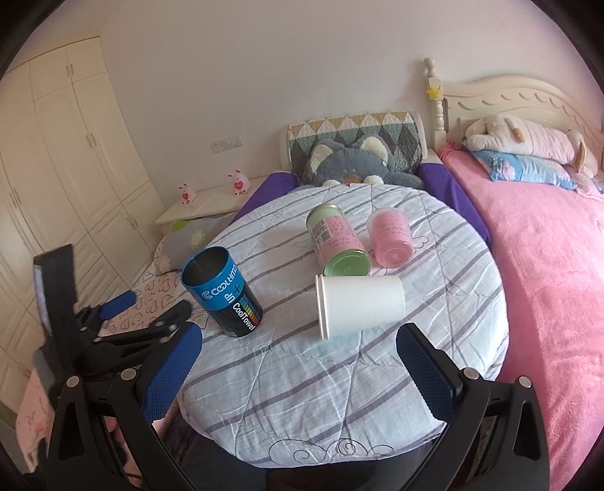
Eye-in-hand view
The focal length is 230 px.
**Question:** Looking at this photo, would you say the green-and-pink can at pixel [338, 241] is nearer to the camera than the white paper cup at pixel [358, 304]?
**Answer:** no

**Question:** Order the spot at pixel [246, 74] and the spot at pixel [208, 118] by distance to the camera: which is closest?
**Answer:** spot at pixel [246, 74]

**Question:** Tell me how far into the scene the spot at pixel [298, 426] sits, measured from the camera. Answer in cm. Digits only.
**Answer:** 18.6

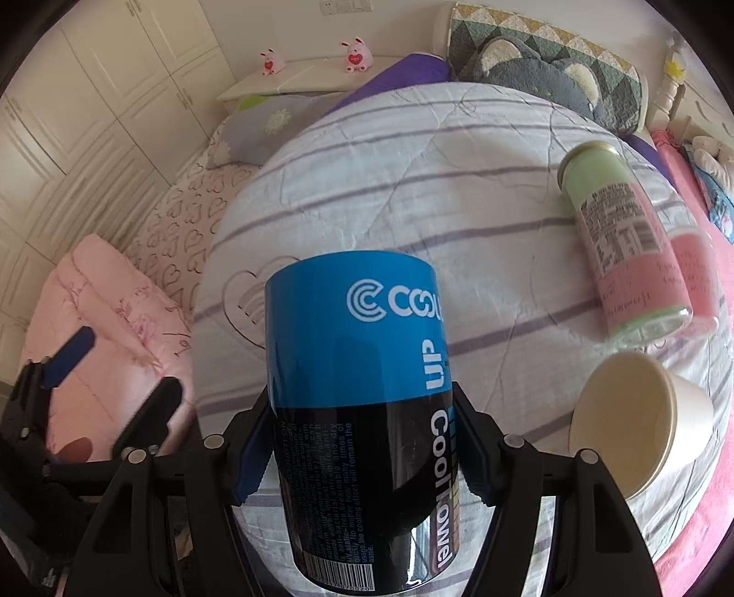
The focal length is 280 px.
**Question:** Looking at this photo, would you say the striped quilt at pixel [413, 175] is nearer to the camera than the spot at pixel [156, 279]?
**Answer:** yes

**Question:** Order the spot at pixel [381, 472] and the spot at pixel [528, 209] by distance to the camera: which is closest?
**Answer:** spot at pixel [381, 472]

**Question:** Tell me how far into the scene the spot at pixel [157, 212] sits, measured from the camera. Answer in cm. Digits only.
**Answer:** 95.6

